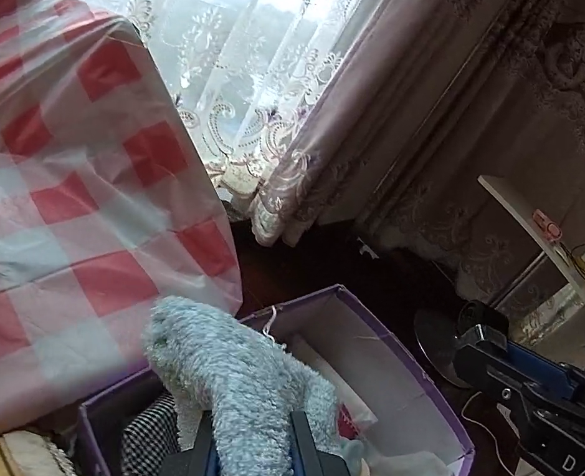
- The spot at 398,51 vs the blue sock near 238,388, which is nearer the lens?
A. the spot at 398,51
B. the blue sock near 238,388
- B. the blue sock near 238,388
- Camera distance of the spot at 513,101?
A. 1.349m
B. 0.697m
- A. 1.349m
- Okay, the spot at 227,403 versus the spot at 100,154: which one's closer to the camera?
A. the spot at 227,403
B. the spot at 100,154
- A. the spot at 227,403
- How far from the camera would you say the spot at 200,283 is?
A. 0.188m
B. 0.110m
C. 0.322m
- C. 0.322m
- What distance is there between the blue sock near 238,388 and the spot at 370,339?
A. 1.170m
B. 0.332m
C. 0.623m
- B. 0.332m
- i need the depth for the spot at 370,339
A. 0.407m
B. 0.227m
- A. 0.407m
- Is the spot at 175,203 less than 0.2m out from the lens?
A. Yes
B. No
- B. No
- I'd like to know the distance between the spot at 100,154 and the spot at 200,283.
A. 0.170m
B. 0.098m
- A. 0.170m
